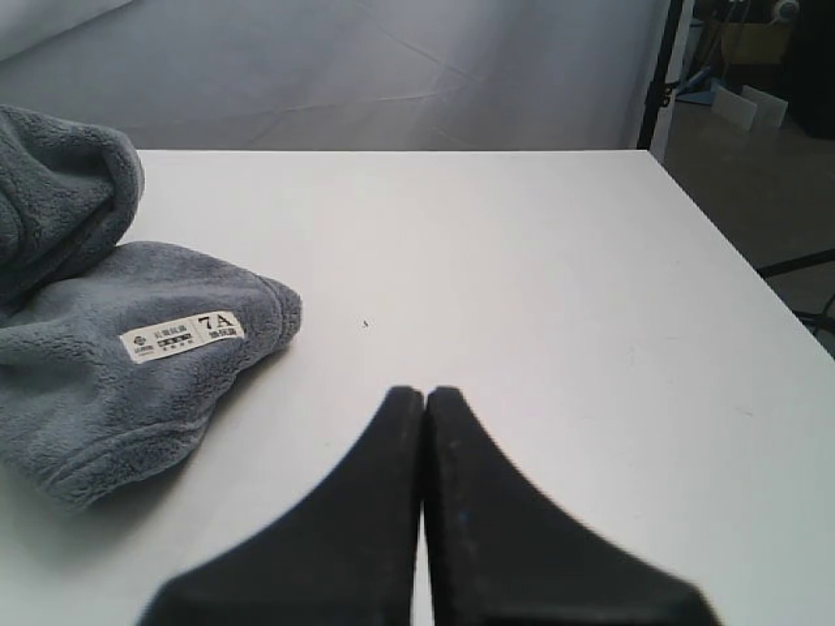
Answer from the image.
> Give the straight-line distance between the towel at pixel column 118, row 364 and the tool tip.
22 centimeters
